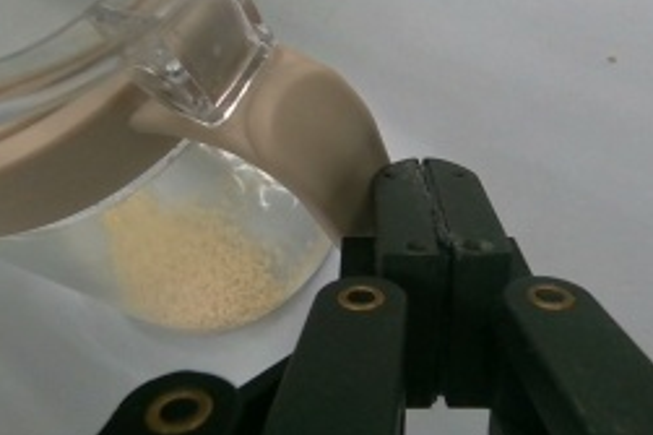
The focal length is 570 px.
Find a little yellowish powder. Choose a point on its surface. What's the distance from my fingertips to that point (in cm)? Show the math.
Where the fingertips would meet: at (420, 222), depth ≈ 11.2 cm
Little yellowish powder: at (196, 269), depth ≈ 16.6 cm
Ahead = object depth − fingertip depth = 16.6 − 11.2 = 5.4 cm
Right of the fingertips ≈ -6.1 cm
Down from the fingertips ≈ 1.8 cm
Straight-line distance = √(ahead² + right² + down²) = √(5.4² + (-6.1)² + 1.8²) = 8.3 cm
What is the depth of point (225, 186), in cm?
17.8
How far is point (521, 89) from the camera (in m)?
0.173
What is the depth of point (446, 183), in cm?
9.3
